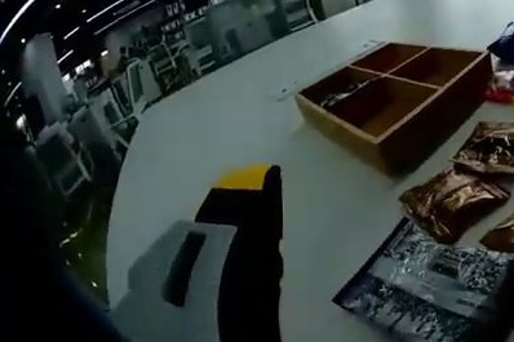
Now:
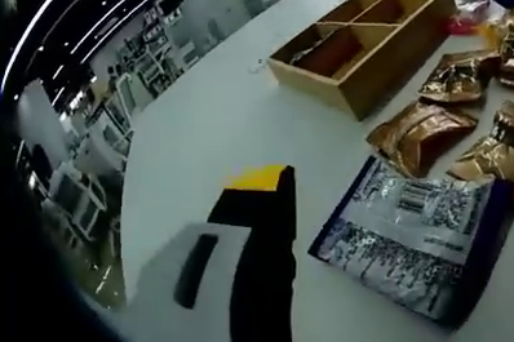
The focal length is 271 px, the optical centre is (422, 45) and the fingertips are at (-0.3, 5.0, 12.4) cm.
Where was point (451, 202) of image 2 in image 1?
[485, 270]
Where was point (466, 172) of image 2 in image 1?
[500, 243]
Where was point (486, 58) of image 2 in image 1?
out of view
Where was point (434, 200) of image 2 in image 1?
[468, 267]
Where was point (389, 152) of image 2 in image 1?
[422, 216]
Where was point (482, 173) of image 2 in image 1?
out of view
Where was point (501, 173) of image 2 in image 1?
out of view
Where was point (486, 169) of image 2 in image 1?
out of view
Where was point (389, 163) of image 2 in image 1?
[422, 226]
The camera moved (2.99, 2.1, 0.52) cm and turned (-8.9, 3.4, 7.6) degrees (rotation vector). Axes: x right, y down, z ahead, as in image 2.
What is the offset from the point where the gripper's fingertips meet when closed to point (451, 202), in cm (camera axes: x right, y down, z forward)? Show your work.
In image 1: (485, 270)
Lens distortion: too large to triangulate
Depth ≈ 13.3 cm
Right of the camera ≈ 1.6 cm
Down from the camera ≈ 8.8 cm
From the fingertips = (right, down, depth) − fingertips = (1.6, 8.8, 13.3) − (-0.3, 5.0, 12.4) = (1.9, 3.8, 0.9) cm
Would closing now pinch that exact spot? no
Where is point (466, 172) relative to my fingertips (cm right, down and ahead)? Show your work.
In image 1: (500, 243)
Lens distortion: too large to triangulate
Depth ≈ 15.7 cm
Right of the camera ≈ 2.8 cm
Down from the camera ≈ 8.1 cm
From the fingertips = (right, down, depth) − fingertips = (2.8, 8.1, 15.7) − (-0.3, 5.0, 12.4) = (3.1, 3.1, 3.3) cm
Would closing now pinch that exact spot? no
